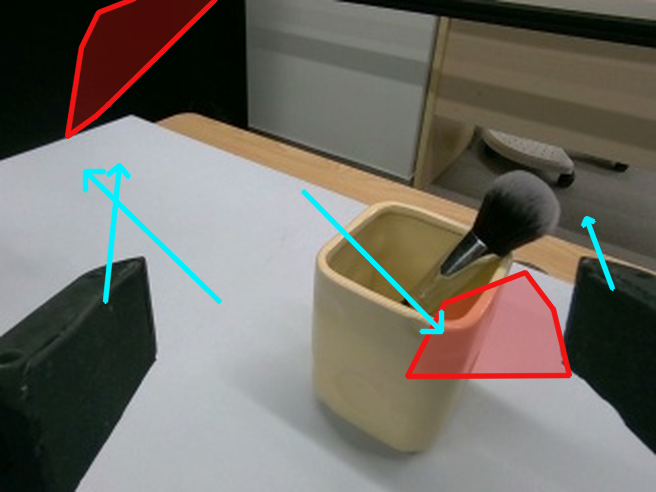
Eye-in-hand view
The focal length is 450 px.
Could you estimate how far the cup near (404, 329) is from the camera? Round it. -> 0.19 meters
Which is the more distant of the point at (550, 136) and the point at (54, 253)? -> the point at (550, 136)
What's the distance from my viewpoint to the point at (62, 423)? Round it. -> 0.06 meters
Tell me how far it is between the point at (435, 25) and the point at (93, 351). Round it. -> 1.46 meters
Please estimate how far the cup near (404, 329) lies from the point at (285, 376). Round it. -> 0.13 meters
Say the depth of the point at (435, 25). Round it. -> 1.32 meters
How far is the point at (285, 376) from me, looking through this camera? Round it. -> 0.29 meters
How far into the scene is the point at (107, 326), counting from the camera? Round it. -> 0.07 meters
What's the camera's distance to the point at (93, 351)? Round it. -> 0.07 meters
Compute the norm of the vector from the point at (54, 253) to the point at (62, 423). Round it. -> 0.38 meters
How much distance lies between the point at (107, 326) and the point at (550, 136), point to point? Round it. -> 1.47 meters
